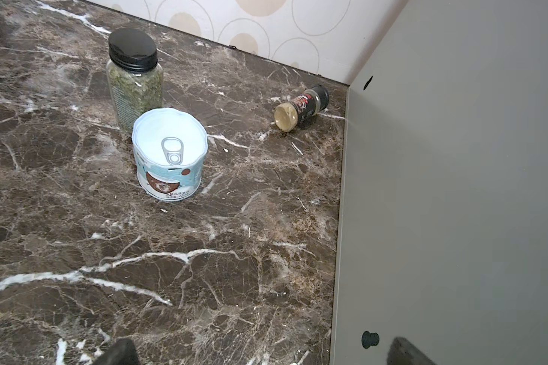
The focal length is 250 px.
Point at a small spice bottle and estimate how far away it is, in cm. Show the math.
Position in the image: (135, 72)
Endpoints: (108, 85), (162, 72)
Apparent size = sqrt((162 - 108)^2 + (85 - 72)^2) = 56 px
Real size ≈ 5.5 cm
Distance from the camera = focal length * real size / apparent size = 250 * 5.5 / 56 = 24.6 cm
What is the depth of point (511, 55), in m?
0.193
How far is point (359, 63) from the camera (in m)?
0.538
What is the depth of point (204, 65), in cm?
41.9
